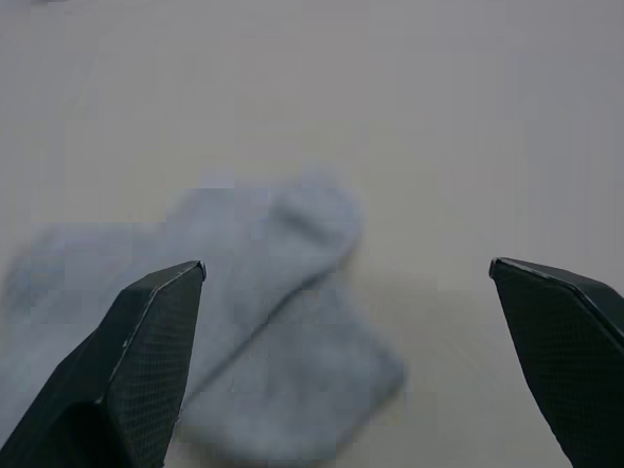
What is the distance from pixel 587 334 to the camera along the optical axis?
0.225 ft

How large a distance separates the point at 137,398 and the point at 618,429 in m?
0.073

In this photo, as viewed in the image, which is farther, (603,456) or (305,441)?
(305,441)

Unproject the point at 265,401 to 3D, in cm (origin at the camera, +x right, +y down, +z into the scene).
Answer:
(-1.6, 5.7, 14.0)

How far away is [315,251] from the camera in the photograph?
0.570 ft

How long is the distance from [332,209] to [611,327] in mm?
128

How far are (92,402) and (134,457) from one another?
1.2 cm

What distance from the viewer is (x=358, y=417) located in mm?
133

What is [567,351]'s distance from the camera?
0.242 feet

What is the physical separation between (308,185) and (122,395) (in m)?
0.145

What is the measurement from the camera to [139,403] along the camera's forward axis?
63 mm

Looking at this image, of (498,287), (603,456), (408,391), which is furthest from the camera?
(408,391)

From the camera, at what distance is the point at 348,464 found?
0.125 meters

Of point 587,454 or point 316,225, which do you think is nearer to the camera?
point 587,454

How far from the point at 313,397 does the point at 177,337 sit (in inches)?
2.88

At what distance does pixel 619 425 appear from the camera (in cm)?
6.2

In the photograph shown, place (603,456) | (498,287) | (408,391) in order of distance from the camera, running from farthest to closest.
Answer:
(408,391), (498,287), (603,456)

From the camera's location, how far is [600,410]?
0.066 metres

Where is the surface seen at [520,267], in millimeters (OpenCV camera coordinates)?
(45, 7, 91)

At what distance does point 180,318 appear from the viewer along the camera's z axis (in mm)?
84

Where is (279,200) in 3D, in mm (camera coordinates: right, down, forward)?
(-15, -15, 184)

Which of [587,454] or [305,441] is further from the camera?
[305,441]
